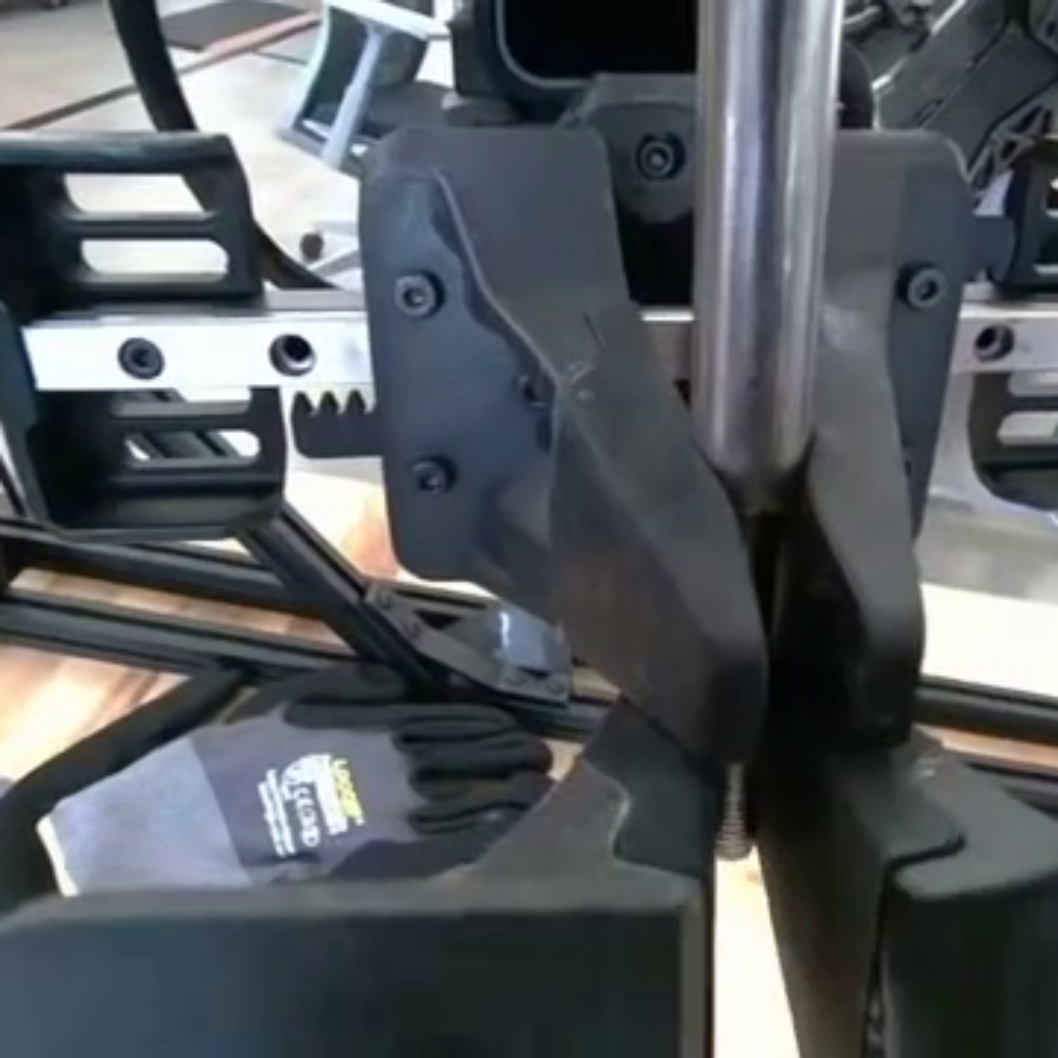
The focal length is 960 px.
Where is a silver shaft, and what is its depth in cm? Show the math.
Position in the image: (762, 442)
Edge pixels: (694, 258), (823, 260)
Size in the image = √((823 − 694)² + (260 − 258)²) = 129 px
Actual size ≈ 1.1 cm
Distance = focal length × actual size ÷ size in the image = 960 × 1.1 ÷ 129 = 8.2 cm
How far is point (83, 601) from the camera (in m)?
0.469
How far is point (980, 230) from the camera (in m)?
0.147
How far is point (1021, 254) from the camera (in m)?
0.150
